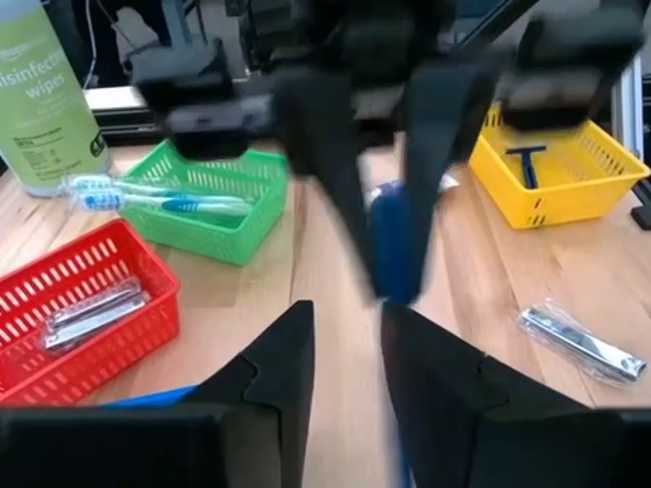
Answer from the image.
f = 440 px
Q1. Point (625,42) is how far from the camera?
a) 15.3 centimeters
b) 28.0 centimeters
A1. a

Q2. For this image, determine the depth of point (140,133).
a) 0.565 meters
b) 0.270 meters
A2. a

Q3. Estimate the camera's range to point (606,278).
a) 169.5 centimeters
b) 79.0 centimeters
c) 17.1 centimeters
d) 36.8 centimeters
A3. d

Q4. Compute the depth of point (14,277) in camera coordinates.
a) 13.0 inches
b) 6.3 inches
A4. a

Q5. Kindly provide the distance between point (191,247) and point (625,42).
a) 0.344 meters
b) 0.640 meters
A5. a

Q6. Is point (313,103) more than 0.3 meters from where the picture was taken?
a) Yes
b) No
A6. b

